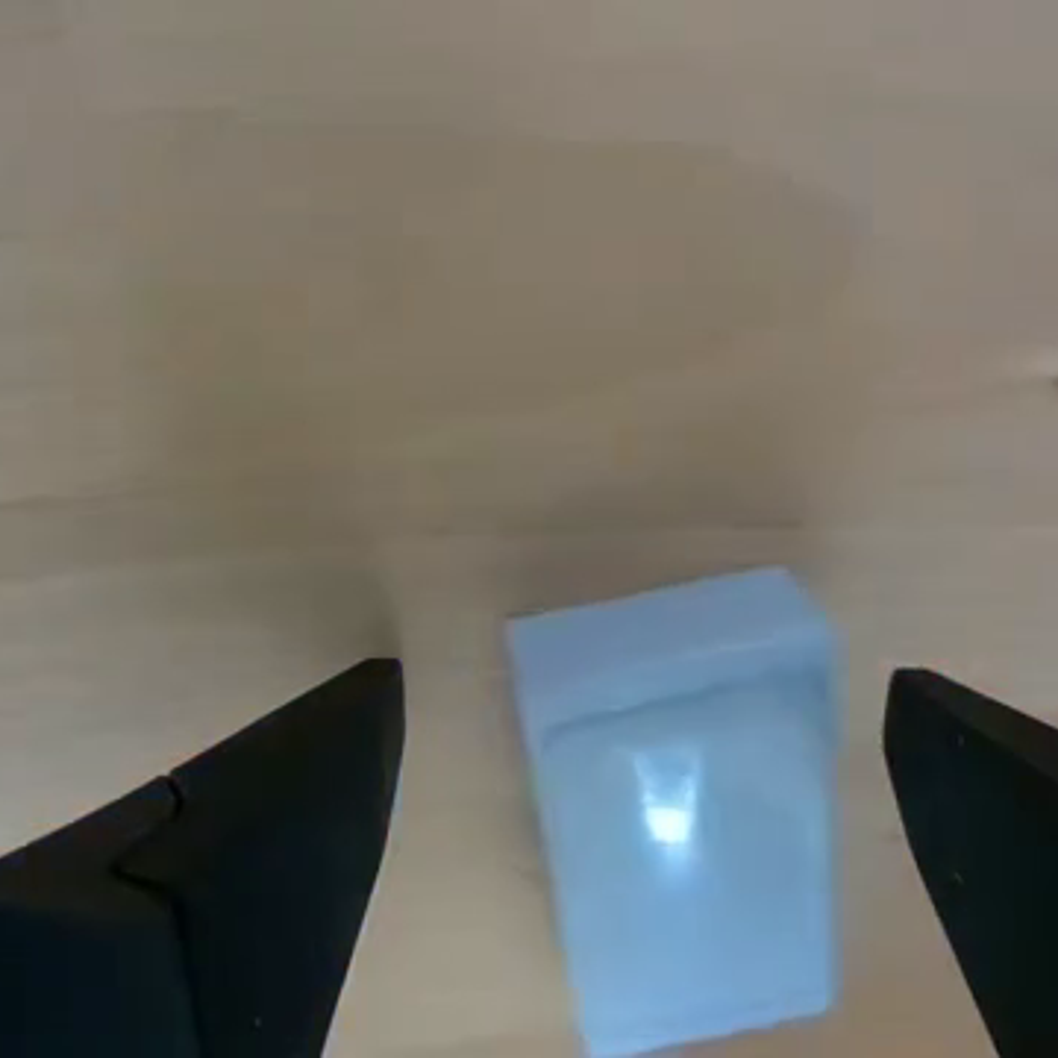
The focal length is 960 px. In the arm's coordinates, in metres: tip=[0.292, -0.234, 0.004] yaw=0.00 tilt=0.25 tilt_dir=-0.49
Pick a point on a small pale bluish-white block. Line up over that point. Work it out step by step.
Small pale bluish-white block: at (677, 794)
Going straight down, the gripper lands at: (640, 705)
Offset right in the picture ≈ 0.002 m
Offset up in the picture ≈ -0.006 m
Picture right, in the arm's axes = (cos(yaw), sin(yaw)) = (cos(0.00), sin(0.00)) = (1.000, 0.000)
Picture up, in the arm's axes = (-sin(yaw), cos(yaw)) = (0.000, 1.000)
Move = offset right * picture right + offset up * picture up = 0.002 * (1.000, 0.000) + (-0.006) * (0.000, 1.000) = (0.002, -0.006) m
Target = tip + move = (0.292, -0.234) + (0.002, -0.006) = (0.294, -0.240) m
Length of the move = sqrt(0.002^2 + (-0.006)^2) = 0.006 m
Lined up already (within 0.02 m)? 0.006 < 0.02, so yes
